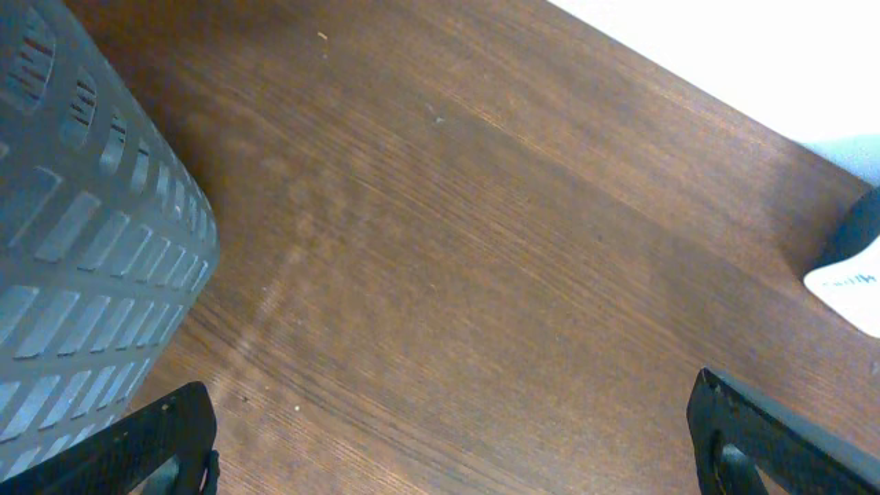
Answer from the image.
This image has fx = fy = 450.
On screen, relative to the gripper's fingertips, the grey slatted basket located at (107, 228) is higher.
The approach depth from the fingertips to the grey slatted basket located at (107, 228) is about 3.7 in.
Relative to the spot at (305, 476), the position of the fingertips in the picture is higher.
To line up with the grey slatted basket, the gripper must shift left.
